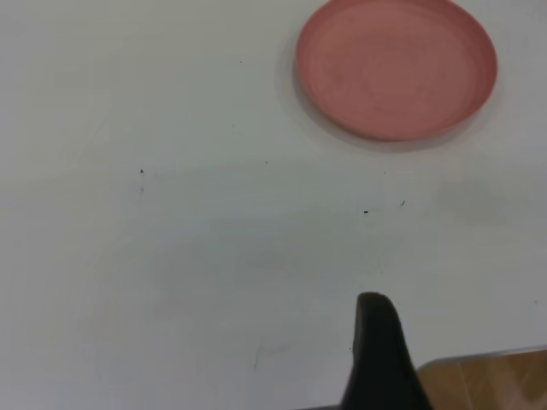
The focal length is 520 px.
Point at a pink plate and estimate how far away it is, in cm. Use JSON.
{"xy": [395, 67], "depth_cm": 53.6}
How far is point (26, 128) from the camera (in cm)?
50.7
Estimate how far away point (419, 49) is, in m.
0.545
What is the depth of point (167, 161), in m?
0.490
